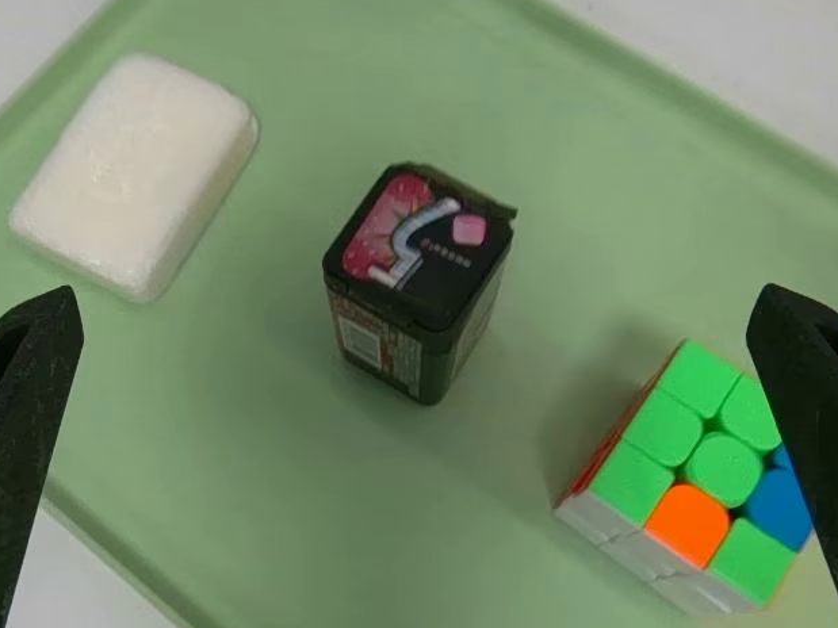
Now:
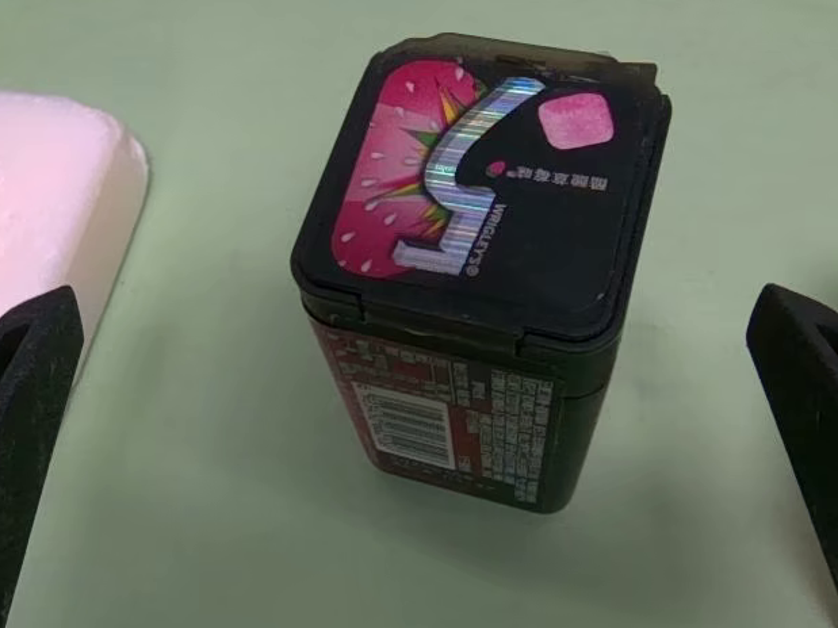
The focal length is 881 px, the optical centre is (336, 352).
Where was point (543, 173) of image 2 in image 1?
[445, 251]
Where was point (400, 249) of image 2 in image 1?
[371, 267]
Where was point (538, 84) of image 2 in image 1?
[458, 205]
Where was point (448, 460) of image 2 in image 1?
[378, 364]
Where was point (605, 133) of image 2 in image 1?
[478, 239]
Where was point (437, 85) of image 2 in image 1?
[414, 192]
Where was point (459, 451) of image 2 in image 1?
[383, 361]
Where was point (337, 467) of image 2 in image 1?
[322, 350]
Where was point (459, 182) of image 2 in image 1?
[407, 243]
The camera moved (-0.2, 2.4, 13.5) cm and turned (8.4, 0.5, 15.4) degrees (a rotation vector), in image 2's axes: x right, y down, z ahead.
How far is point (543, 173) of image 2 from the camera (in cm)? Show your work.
Match in image 1: (445, 251)
Lens distortion: small
Corrected for the turn = (445, 251) rotated by (-8.4, -0.5, -15.4) degrees = (423, 355)
Parallax in y = 355 − 173 = 182 px
Pixels from centre = 355 − 352 = 3 px
Depth = (focal length × move down − pixels from centre × move ahead) / parallax = (881 × 2.4 − 3 × 13.5) / 182 = (2114.4 − 40.5) / 182 = 2073.9 / 182 = 11.4 cm
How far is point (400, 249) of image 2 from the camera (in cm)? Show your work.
Match in image 1: (371, 267)
Lens distortion: small
Corrected for the turn = (371, 267) rotated by (-8.4, -0.5, -15.4) degrees = (357, 390)
Parallax in y = 390 − 249 = 141 px
Pixels from centre = 390 − 352 = 38 px
Depth = (focal length × move down − pixels from centre × move ahead) / parallax = (881 × 2.4 − 38 × 13.5) / 141 = (2114.4 − 513) / 141 = 1601.4 / 141 = 11.4 cm
